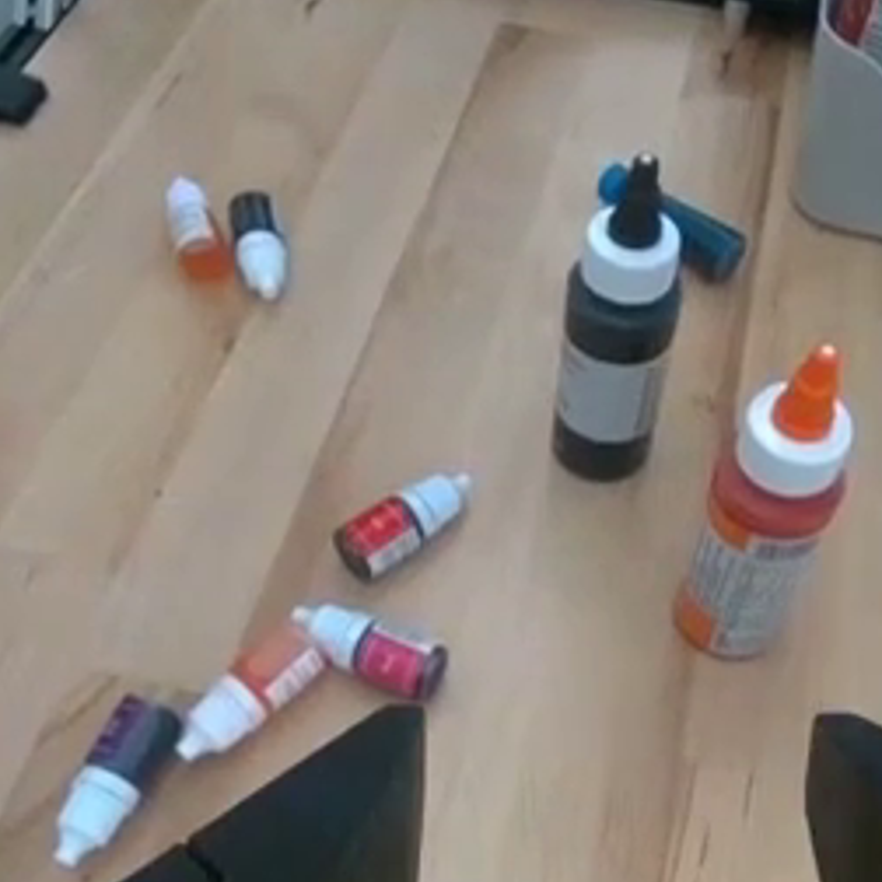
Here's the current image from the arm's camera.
### Should a gripper that must stay clear of the orange bottle at (764, 523) avoid moving right from the upright black bottle at (614, 334), as seen by the camera? Return JSON.
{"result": "yes"}

### If you push the orange bottle at (764, 523) toward the centre of the photo, on which side of it are you, right or left? Return JSON.
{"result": "right"}

